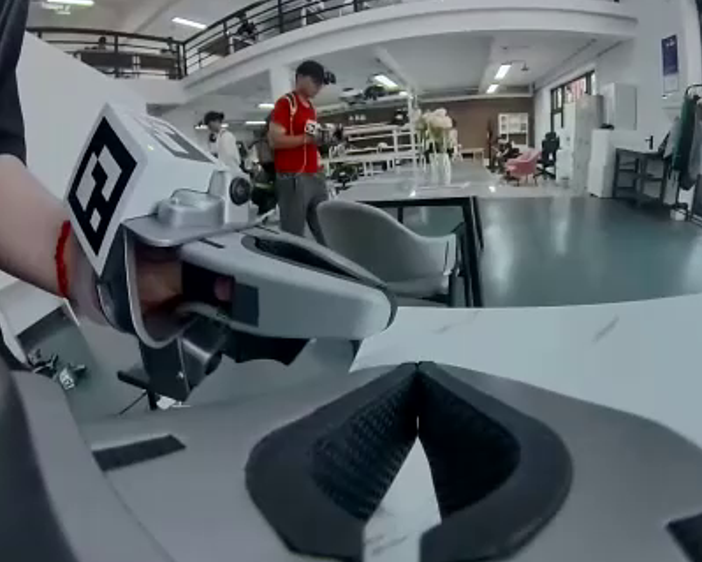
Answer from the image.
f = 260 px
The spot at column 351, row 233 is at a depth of 0.8 m.
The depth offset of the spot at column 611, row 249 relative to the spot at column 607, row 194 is -0.9 m.
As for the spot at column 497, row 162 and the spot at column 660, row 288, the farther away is the spot at column 497, row 162.
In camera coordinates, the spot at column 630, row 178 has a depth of 2.2 m.
